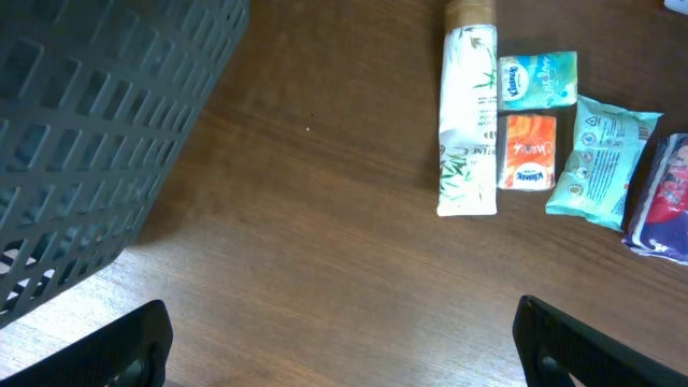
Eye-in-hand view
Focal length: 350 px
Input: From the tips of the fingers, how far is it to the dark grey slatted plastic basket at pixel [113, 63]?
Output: 20 centimeters.
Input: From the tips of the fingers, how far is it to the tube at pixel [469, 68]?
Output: 30 centimeters.
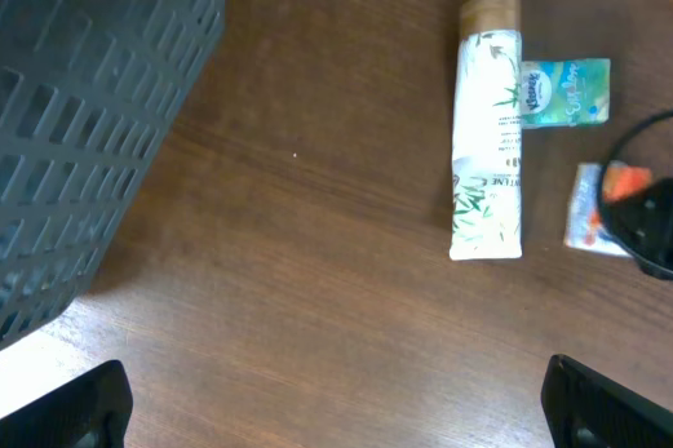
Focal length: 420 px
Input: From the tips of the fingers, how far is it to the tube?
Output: 30 centimeters.
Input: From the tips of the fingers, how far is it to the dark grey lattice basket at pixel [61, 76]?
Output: 20 centimeters.
